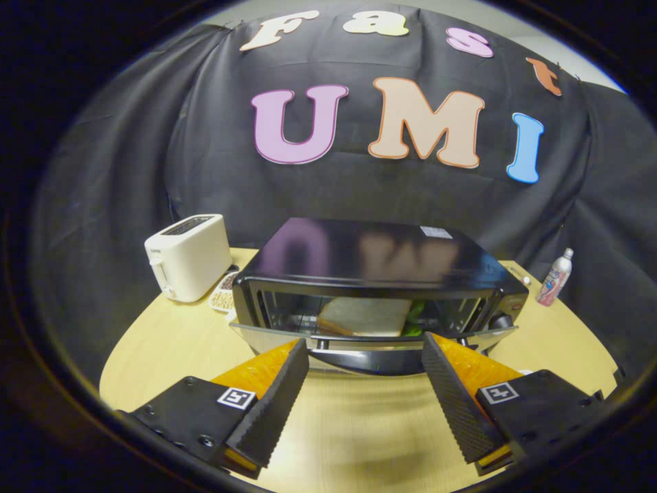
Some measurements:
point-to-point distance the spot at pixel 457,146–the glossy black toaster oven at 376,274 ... 595 millimeters
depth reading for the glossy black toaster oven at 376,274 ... 213 millimeters
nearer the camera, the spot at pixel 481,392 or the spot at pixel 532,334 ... the spot at pixel 481,392
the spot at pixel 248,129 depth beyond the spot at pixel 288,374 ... 493 millimeters
